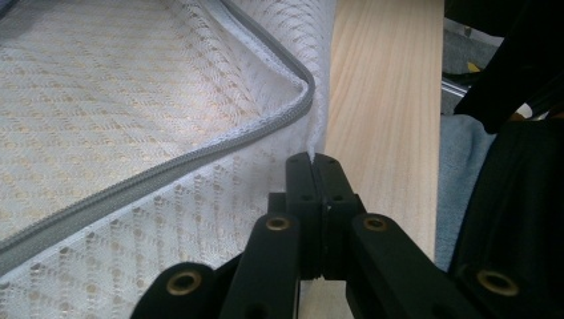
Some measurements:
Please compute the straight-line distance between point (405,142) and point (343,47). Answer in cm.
6.2 centimeters

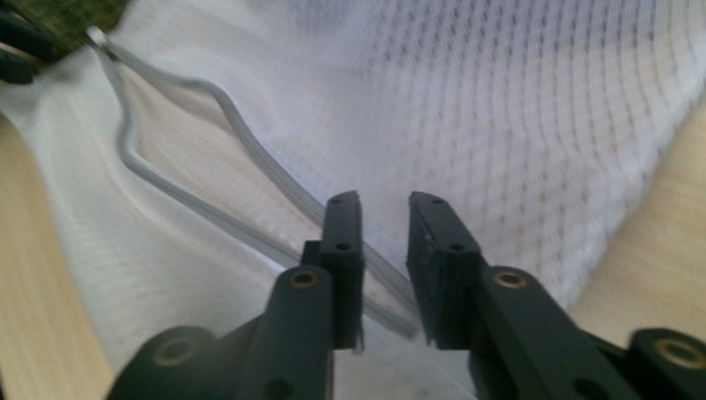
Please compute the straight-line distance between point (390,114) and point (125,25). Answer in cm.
26.8 centimeters

